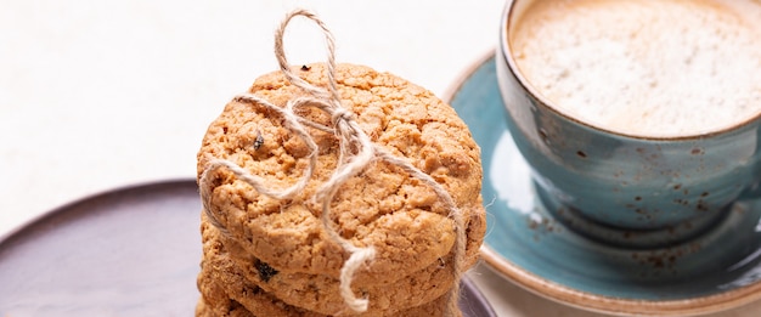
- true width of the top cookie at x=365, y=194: 69 millimeters
